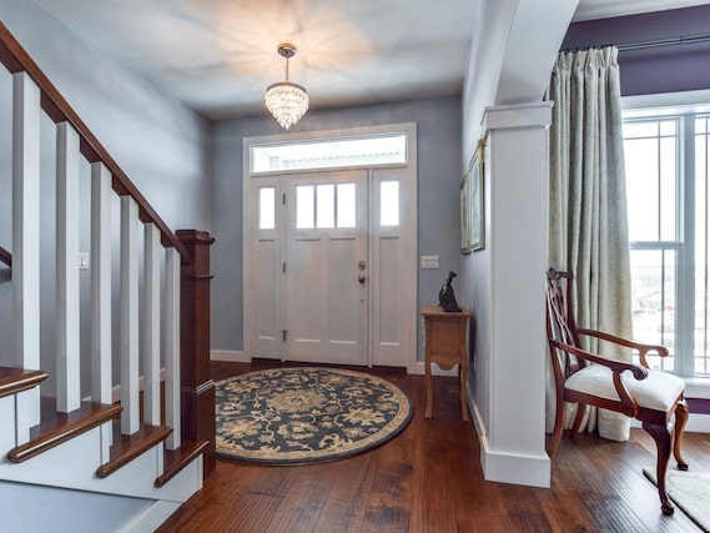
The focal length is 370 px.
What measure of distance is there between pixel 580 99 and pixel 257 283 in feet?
10.4

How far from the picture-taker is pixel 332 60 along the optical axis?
2831 millimetres

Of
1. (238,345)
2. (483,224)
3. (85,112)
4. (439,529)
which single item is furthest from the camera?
(238,345)

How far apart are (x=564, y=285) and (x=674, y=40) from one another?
1.62m

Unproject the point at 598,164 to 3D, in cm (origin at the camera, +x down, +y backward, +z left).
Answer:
(-63, -232, -149)

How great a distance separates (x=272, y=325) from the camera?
3.87 meters

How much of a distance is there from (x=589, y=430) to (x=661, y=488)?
2.38 ft

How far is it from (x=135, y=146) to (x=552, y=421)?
11.9 ft

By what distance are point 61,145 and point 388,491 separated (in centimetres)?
183

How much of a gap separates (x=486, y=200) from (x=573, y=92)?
3.40 feet

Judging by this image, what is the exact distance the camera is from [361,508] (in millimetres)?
1550

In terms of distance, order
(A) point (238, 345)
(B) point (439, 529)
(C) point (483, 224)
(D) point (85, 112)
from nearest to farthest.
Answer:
(B) point (439, 529) < (C) point (483, 224) < (D) point (85, 112) < (A) point (238, 345)

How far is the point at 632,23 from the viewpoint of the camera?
2412mm

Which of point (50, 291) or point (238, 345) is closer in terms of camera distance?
point (50, 291)

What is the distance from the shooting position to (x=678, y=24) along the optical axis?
2.38 metres

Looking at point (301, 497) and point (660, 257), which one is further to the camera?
point (660, 257)

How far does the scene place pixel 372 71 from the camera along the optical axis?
3014mm

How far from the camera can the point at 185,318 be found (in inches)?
63.5

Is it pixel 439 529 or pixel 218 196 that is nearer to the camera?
pixel 439 529

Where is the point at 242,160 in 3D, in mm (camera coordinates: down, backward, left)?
(-1148, -3911, 1222)

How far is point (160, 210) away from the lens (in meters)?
3.21

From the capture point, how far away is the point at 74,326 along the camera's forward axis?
1096mm

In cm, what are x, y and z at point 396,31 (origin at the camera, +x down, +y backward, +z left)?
(-160, -251, -28)
